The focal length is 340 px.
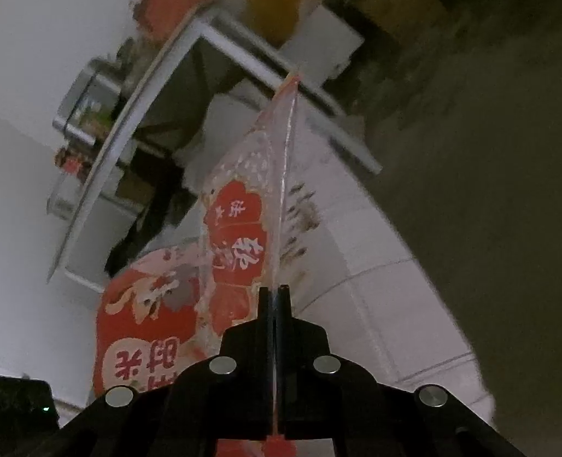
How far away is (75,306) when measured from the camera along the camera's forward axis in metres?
1.616

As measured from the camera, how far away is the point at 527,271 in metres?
0.502

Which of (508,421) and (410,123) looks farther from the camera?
(410,123)

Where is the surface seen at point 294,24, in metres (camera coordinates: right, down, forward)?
(0.070, -0.994, 1.434)

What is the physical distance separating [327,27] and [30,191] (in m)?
2.046

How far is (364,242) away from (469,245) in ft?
1.681

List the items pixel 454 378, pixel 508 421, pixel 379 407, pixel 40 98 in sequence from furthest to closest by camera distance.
pixel 40 98, pixel 508 421, pixel 454 378, pixel 379 407

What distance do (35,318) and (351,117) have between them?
6.028 feet

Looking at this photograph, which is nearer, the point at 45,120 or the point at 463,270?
the point at 463,270

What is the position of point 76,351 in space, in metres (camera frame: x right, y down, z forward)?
(-1.086, 0.664, 1.470)

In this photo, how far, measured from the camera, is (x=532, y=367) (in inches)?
16.35

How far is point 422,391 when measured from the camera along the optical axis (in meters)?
0.067

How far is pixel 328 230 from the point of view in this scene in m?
0.272

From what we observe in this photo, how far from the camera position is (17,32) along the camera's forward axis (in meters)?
1.353

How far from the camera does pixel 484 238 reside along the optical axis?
61.1 centimetres

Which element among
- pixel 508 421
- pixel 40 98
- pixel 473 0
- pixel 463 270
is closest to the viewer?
pixel 508 421

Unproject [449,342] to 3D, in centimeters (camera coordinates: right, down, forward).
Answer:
(9.9, 6.8, 17.4)

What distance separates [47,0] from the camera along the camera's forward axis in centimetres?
129.8

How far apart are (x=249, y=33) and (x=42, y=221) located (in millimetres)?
1659

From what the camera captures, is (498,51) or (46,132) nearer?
(498,51)

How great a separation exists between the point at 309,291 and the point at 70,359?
5.738ft

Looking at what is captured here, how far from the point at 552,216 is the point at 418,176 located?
40.0 centimetres

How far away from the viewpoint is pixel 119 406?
63 mm
